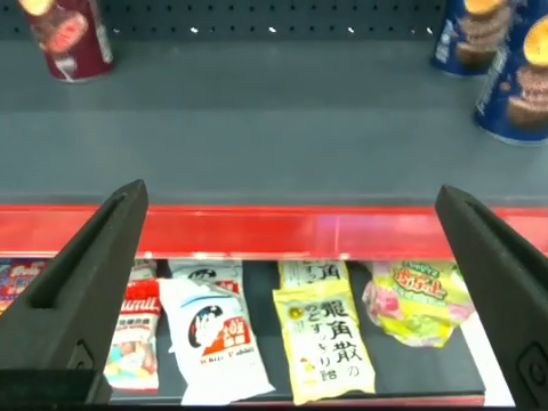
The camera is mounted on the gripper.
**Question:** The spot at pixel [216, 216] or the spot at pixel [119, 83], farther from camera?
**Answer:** The spot at pixel [119, 83] is farther.

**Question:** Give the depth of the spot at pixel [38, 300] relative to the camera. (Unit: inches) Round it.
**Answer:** About 3 inches.

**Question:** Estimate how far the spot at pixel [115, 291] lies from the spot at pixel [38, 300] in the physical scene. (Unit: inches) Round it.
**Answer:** About 1 inch apart.

